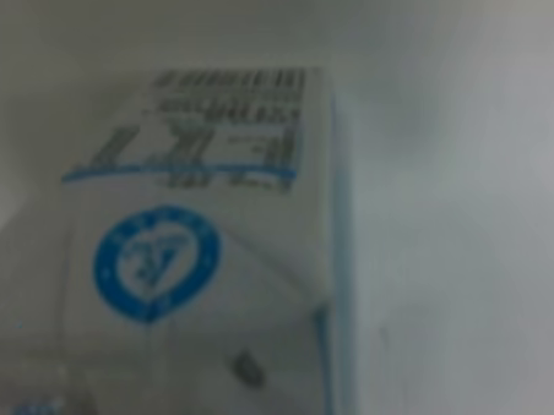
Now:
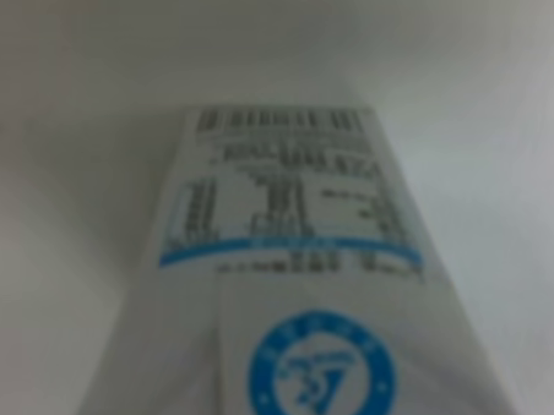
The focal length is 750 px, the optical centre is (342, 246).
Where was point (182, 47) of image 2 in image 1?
[174, 7]
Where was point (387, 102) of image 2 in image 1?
[368, 62]
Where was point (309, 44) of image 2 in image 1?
[295, 6]
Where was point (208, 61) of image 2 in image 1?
[200, 22]
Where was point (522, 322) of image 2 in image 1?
[494, 275]
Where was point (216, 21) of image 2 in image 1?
out of view
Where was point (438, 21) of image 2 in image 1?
out of view
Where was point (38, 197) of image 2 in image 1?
[37, 151]
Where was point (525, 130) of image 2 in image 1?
[496, 90]
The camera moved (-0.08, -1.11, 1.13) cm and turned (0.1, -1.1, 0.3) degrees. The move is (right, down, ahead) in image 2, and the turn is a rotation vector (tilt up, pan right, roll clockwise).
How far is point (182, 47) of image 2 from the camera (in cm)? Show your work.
Match in image 1: (174, 7)
Lens distortion: small
Without the rotation = (174, 7) rotated by (-0.1, 1.1, -0.3) degrees = (188, 10)
Shift in y = 10 - 47 = -37 px
Pixels from centre = 10 - 246 = -236 px
Depth = (focal length * move down - pixels from centre * move ahead) / shift = (750 * (-1.11) - (-236) * 1.13) / (-37) = (-832.5 - (-266.68)) / (-37) = -565.82 / (-37) = 15.3 cm
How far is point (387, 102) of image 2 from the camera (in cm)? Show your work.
Match in image 1: (368, 62)
Lens distortion: small
Without the rotation = (368, 62) rotated by (-0.1, 1.1, -0.3) degrees = (381, 63)
Shift in y = 63 - 102 = -39 px
Pixels from centre = 63 - 246 = -183 px
Depth = (focal length * move down - pixels from centre * move ahead) / shift = (750 * (-1.11) - (-183) * 1.13) / (-39) = (-832.5 - (-206.79)) / (-39) = -625.71 / (-39) = 16.0 cm
